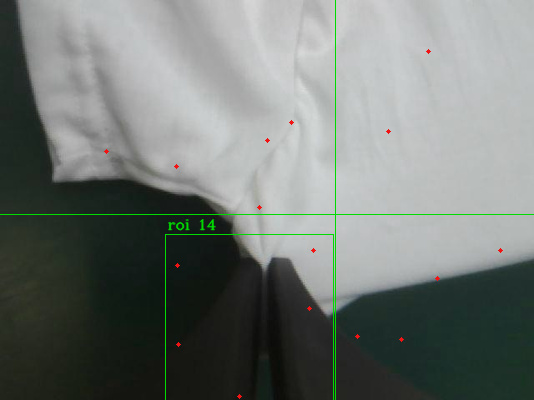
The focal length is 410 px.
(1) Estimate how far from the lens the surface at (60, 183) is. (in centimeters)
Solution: From where the picture was taken, the surface at (60, 183) is about 13.6 cm away.
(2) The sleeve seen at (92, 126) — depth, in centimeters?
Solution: The range from the camera to the sleeve seen at (92, 126) is 12.4 cm.
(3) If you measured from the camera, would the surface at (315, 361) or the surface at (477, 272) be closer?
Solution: Measured from the camera, the closer of the surface at (315, 361) and the surface at (477, 272) is the surface at (315, 361).
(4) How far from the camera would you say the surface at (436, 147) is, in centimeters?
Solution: The image puts the surface at (436, 147) at a depth of 15.1 cm.
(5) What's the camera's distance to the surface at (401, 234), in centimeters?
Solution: The surface at (401, 234) lies at roughly 14.6 cm from the camera.
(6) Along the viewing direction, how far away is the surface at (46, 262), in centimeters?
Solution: The distance from the camera to the surface at (46, 262) is 13.7 cm.
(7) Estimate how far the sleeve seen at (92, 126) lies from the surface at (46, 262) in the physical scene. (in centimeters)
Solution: The real-world distance between the surface at (46, 262) and the sleeve seen at (92, 126) is approximately 4.9 cm.
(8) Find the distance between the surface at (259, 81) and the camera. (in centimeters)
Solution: The distance from the camera to the surface at (259, 81) is 12.8 cm.
